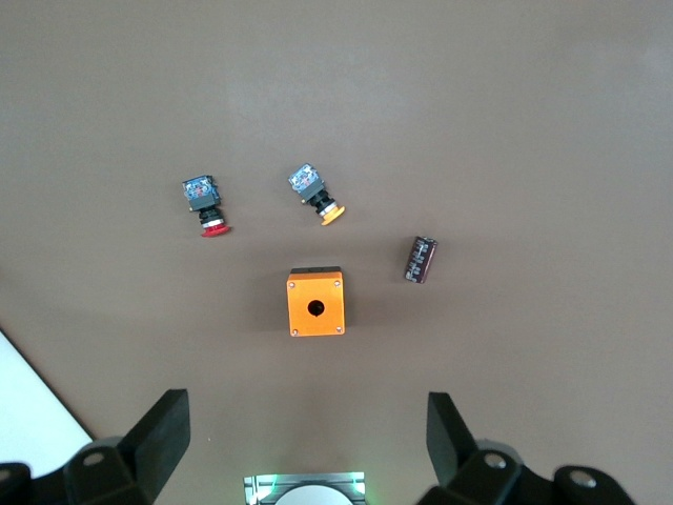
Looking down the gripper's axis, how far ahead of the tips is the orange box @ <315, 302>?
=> Roughly 0.372 meters
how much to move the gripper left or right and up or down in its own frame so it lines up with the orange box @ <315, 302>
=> Left by 0.016 meters, down by 0.047 meters
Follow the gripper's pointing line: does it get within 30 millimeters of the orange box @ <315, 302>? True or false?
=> False
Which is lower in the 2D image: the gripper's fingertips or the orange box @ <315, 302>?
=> The gripper's fingertips
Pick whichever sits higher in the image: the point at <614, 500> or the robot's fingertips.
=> The robot's fingertips
